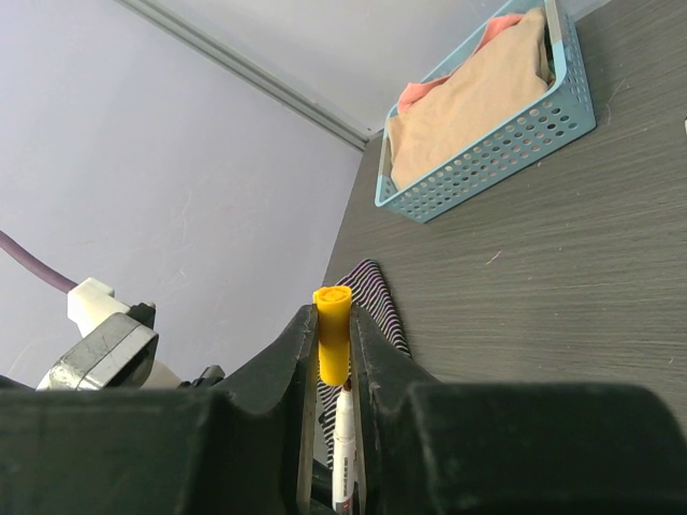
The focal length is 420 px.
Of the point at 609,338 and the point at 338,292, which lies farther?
the point at 609,338

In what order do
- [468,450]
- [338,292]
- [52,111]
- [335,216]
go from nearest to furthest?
[468,450] < [338,292] < [52,111] < [335,216]

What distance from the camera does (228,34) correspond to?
80.6cm

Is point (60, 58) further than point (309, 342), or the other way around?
point (60, 58)

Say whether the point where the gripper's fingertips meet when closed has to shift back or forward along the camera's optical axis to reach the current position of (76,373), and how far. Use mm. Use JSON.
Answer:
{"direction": "forward", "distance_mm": 24}

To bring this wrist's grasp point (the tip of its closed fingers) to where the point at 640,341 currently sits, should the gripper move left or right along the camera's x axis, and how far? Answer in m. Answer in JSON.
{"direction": "right", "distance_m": 0.245}

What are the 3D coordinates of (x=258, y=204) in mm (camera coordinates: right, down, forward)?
(-164, -119, 868)

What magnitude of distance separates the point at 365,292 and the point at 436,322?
0.163 metres

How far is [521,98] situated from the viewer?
0.457 meters

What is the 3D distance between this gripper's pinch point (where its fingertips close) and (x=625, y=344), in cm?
31.0

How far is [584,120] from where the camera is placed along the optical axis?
0.440 meters

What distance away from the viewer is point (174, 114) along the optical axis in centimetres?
80.0

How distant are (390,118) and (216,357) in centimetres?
53.7

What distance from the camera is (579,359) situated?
1.208 feet

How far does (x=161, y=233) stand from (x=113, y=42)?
0.356 metres

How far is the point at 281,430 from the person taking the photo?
6.0 cm

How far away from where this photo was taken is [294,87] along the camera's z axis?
89.3 centimetres

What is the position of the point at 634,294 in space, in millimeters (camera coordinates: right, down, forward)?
(250, 27, 351)

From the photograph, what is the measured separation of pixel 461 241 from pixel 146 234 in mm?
548

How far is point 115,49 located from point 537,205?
29.98 inches

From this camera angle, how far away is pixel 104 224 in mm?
727

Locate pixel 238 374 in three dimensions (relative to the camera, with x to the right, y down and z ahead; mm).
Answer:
(-20, 23, 87)

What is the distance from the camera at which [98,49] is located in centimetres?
74.3

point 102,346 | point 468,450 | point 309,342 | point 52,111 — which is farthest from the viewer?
point 52,111

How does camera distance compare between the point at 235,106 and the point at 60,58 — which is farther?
the point at 235,106

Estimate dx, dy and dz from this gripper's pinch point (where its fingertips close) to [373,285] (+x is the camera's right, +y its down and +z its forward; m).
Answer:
(0.058, 0.019, 0.518)
